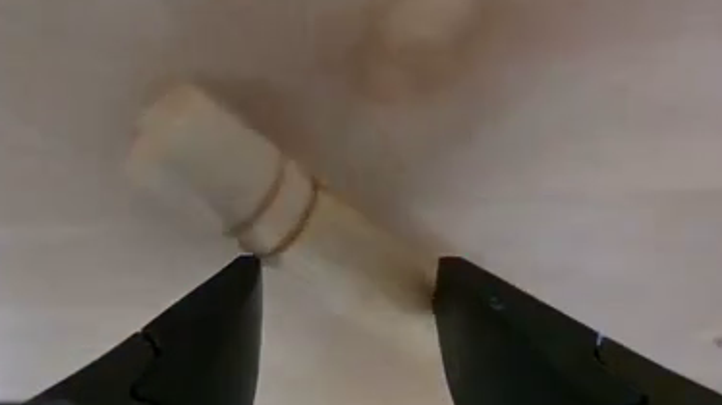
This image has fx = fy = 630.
Euclidean the trowel at pixel (x=255, y=197)–the point at (x=680, y=186) = 8.7 cm
Euclidean the point at (x=10, y=243)–the point at (x=126, y=292) = 2.4 cm
Euclidean the point at (x=194, y=85)–the point at (x=483, y=344) = 5.9 cm
Euclidean the point at (x=527, y=41)–the point at (x=188, y=203) = 6.5 cm
camera depth of the trowel at pixel (x=255, y=197) = 10.8 cm
